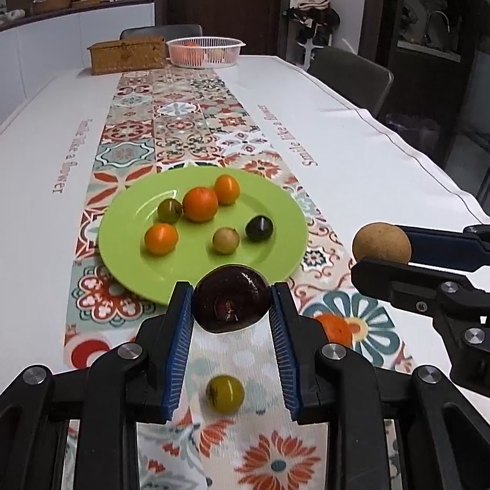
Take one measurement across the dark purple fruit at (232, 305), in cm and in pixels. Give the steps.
True span ≈ 2.4 cm
Edge pixels: (222, 266), (239, 329)
Span in the image = √((239 - 222)² + (329 - 266)²) = 65 px
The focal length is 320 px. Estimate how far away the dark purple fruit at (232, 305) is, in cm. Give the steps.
Distance from the camera = focal length · true span / span in the image = 320 · 2.4 / 65 = 11.8 cm
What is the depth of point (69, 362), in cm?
21.8
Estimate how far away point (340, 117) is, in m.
0.663
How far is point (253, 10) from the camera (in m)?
2.139
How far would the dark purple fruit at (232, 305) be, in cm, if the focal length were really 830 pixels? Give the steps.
Distance from the camera = focal length · true span / span in the image = 830 · 2.4 / 65 = 30.6 cm
